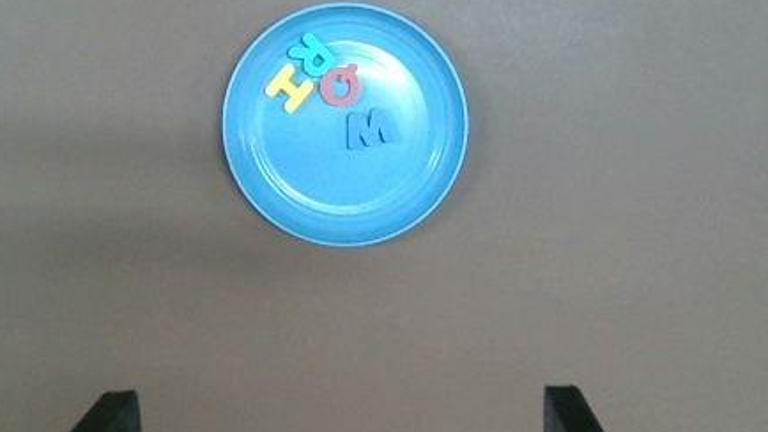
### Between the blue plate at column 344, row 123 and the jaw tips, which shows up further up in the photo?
The blue plate at column 344, row 123.

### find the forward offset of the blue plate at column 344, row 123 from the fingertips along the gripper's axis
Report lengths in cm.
41.2 centimeters.

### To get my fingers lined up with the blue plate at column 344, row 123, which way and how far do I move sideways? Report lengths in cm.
2.3 centimeters left.

